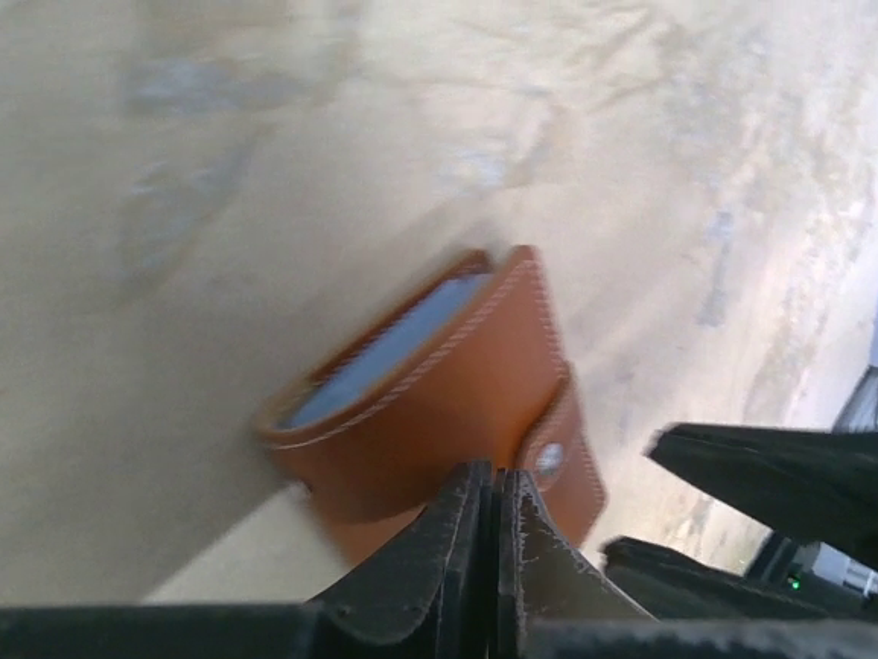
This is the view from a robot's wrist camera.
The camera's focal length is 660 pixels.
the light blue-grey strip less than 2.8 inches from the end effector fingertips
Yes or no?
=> Yes.
